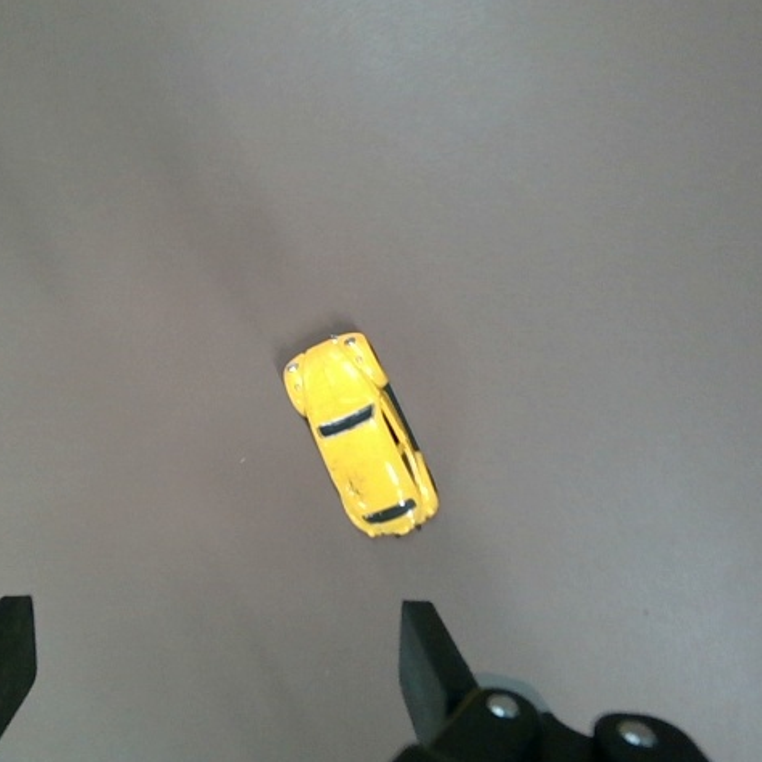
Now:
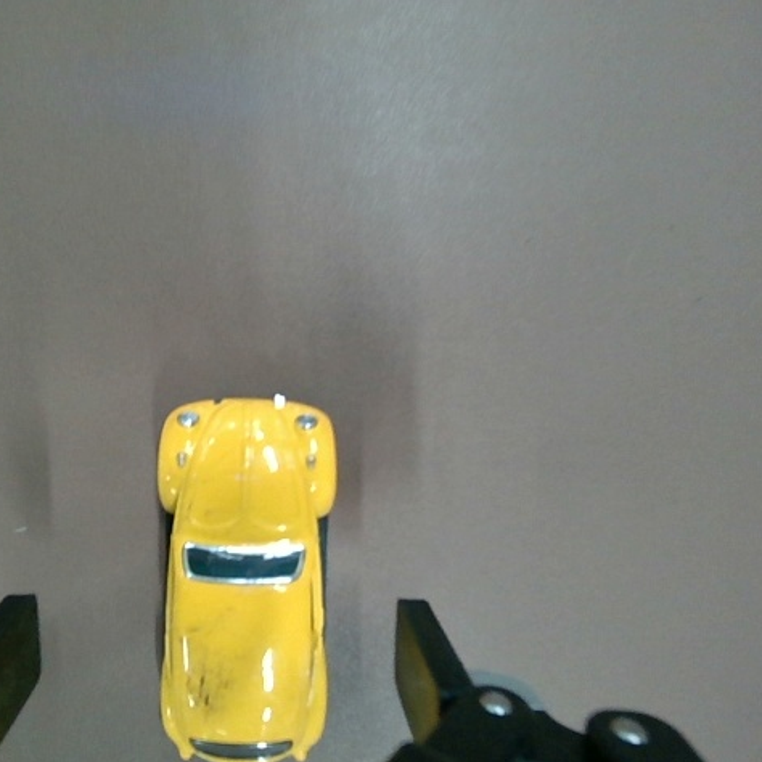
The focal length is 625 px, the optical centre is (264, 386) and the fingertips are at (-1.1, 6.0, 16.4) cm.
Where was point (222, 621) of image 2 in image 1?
[347, 451]
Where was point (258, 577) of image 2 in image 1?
[355, 425]
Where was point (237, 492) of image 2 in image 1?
[329, 390]
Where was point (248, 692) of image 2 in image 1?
[376, 480]
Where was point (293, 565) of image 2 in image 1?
[370, 412]
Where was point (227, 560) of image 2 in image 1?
[338, 424]
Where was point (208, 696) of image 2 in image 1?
[357, 489]
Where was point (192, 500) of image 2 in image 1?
[311, 404]
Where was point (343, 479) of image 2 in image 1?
[384, 362]
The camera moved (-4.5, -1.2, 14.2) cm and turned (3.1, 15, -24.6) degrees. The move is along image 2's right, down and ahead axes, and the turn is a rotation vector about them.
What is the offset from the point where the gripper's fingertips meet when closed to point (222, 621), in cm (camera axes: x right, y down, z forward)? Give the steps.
In image 1: (347, 451)
Lens distortion: small
With the camera's turn undone = (347, 451) rotated by (-3.1, -15, 24.6) degrees = (145, 479)
Disparity in y = 479 - 621 = -142 px
Pixels from centre = 479 - 386 = 93 px
Depth = (focal length · move down - pixels from centre · move ahead) / disparity = (625 · (-1.2) - 93 · 14.2) / (-142) = (-750 - 1320.6) / (-142) = -2070.6 / (-142) = 14.6 cm
Right of the camera = (x - centre x) · depth / focal length = (222 - 264) · 14.6 / 625 = -1.0 cm
Down from the camera = (y - centre y) · depth / focal length = (621 - 386) · 14.6 / 625 = 5.5 cm
From the fingertips = (right, down, depth) - fingertips = (-1.0, 5.5, 14.6) - (-1.1, 6.0, 16.4) = (0.1, -0.5, -1.8) cm
Between the fingers? yes
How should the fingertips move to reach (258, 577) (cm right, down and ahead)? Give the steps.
In image 1: (355, 425)
Lens distortion: small
With the camera's turn undone = (355, 425) rotated by (-3.1, -15, 24.6) degrees = (163, 458)
Disparity in y = 458 - 577 = -119 px
Pixels from centre = 458 - 386 = 72 px
Depth = (focal length · move down - pixels from centre · move ahead) / disparity = (625 · (-1.2) - 72 · 14.2) / (-119) = (-750 - 1022.4) / (-119) = -1772.4 / (-119) = 14.9 cm
Right of the camera = (x - centre x) · depth / focal length = (258 - 264) · 14.9 / 625 = -0.1 cm
Down from the camera = (y - centre y) · depth / focal length = (577 - 386) · 14.9 / 625 = 4.6 cm
From the fingertips = (right, down, depth) - fingertips = (-0.1, 4.6, 14.9) - (-1.1, 6.0, 16.4) = (1.0, -1.4, -1.5) cm
Between the fingers? maybe
